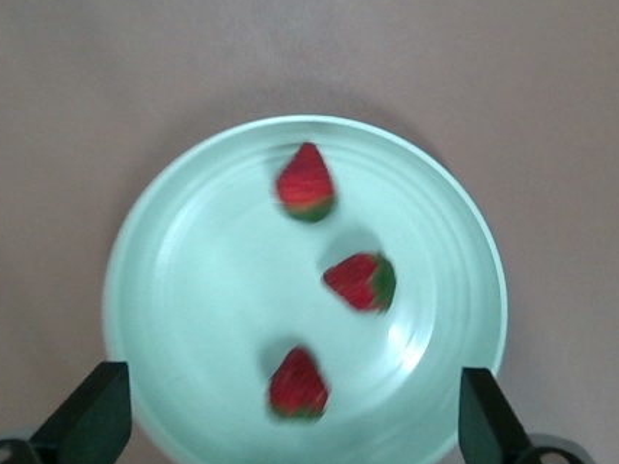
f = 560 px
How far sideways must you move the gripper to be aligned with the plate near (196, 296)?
Left 6.2 cm.

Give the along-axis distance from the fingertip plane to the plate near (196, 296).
13.7 cm.

